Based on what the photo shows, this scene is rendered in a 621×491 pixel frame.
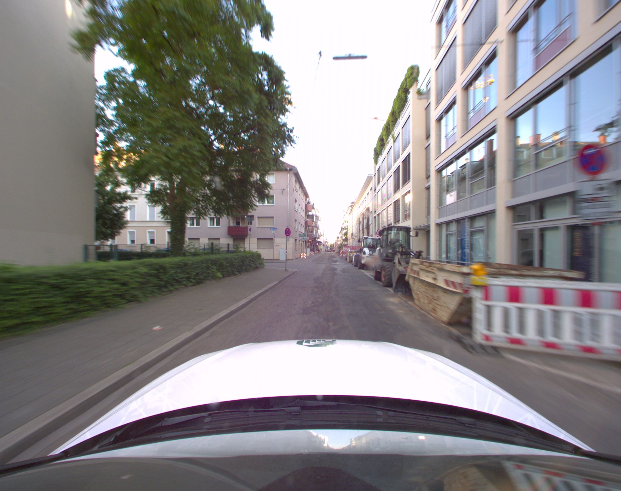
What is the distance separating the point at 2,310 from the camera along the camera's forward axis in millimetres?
3865

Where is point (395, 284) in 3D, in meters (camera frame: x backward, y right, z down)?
(-8.35, 2.95, 1.34)

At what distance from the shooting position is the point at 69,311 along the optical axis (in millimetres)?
4809

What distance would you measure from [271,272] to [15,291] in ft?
33.9

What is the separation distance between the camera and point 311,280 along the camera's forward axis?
1097 cm

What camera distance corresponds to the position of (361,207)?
5686cm

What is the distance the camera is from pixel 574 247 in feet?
22.6

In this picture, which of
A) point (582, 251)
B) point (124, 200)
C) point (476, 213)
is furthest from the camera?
point (124, 200)

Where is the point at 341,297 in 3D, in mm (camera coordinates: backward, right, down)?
(-7232, 947, 1531)

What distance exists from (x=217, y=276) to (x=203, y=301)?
4.62 meters

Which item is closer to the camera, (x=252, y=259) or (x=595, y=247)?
(x=595, y=247)

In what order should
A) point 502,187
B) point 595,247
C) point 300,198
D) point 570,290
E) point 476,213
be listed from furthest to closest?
point 300,198, point 476,213, point 502,187, point 595,247, point 570,290

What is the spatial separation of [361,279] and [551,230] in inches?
264

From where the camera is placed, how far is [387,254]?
36.6ft

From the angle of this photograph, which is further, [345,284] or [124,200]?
[124,200]

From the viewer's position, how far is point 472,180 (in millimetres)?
11815

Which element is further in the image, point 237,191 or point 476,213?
point 237,191

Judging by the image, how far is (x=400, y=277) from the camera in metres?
8.57

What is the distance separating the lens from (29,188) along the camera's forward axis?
26.4ft

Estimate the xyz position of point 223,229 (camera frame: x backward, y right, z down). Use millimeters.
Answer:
(-31603, -11336, -2080)

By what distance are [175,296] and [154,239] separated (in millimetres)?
30677

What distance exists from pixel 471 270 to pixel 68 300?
24.9ft

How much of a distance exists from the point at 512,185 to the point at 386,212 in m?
20.1
